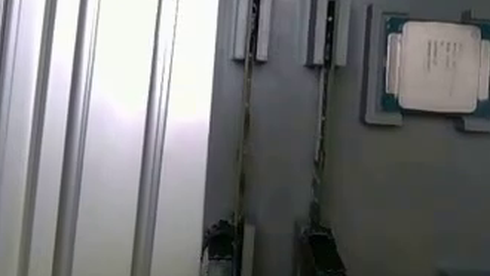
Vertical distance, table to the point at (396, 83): 2.0 centimeters
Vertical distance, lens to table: 29.3 centimeters
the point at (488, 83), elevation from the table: 1.9 centimeters
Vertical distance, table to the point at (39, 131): 0.0 centimeters
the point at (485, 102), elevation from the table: 1.9 centimeters
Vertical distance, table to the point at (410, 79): 2.1 centimeters
